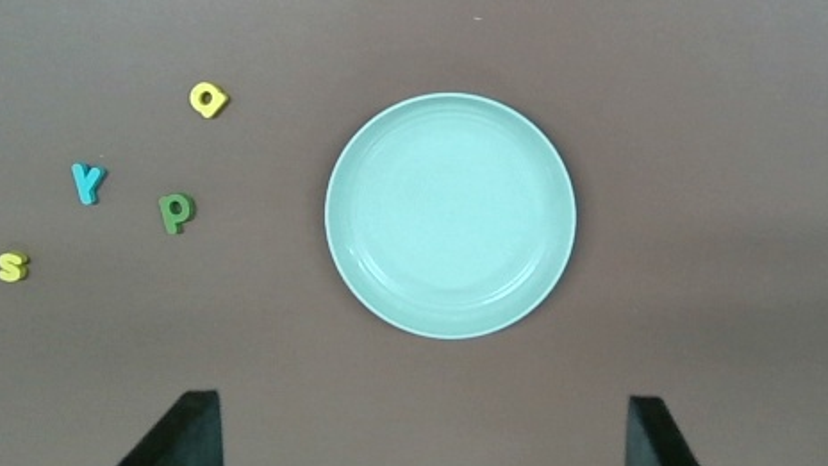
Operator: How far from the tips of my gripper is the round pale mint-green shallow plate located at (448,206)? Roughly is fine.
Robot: Approx. 40 cm.
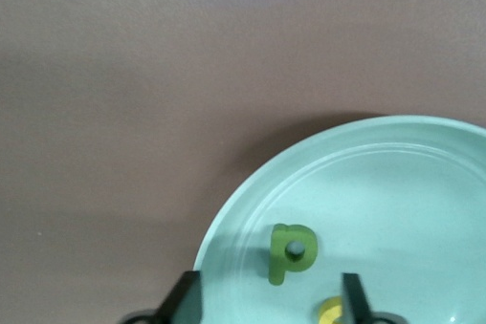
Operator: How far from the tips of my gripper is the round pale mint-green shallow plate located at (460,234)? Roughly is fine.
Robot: Approx. 10 cm.
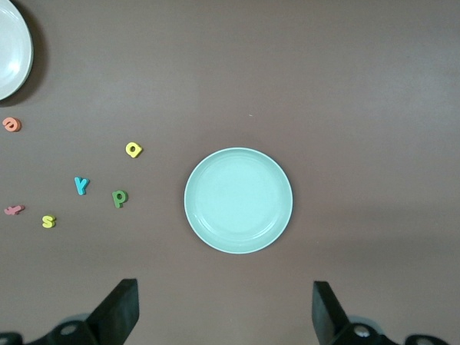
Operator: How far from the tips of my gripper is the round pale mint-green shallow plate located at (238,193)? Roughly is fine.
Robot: Approx. 40 cm.
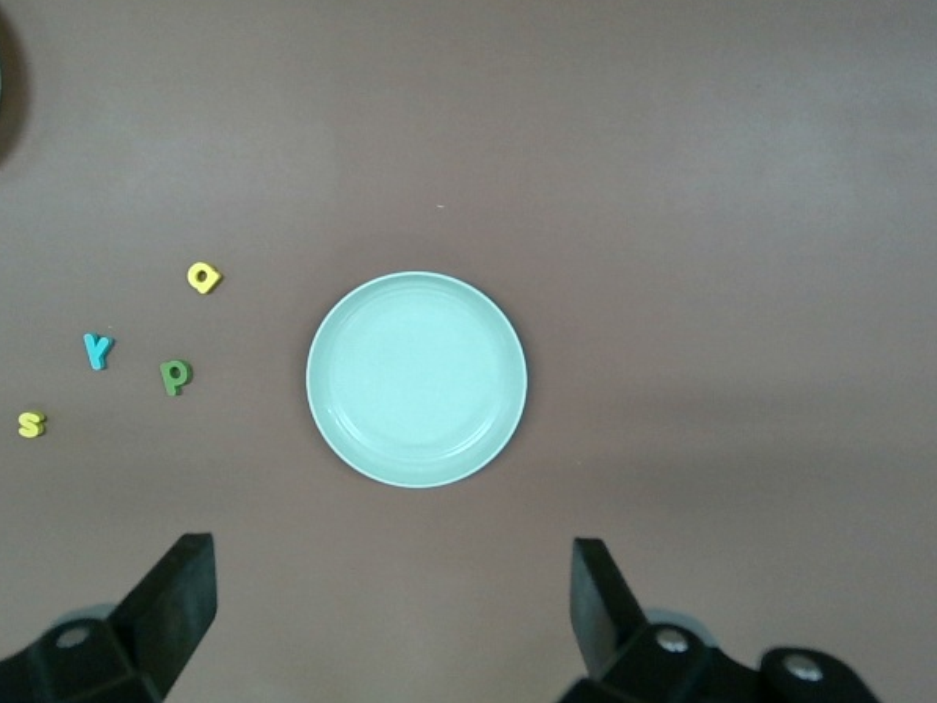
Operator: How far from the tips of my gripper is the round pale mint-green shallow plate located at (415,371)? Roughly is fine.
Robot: Approx. 40 cm.
